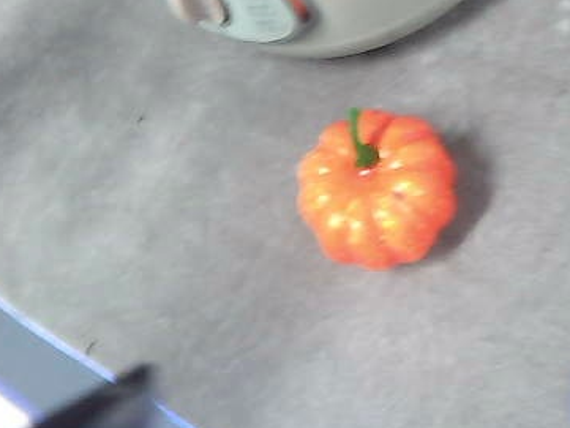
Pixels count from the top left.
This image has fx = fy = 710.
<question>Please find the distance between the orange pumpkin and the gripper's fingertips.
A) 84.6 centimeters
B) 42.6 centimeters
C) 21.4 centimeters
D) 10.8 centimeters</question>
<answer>C</answer>
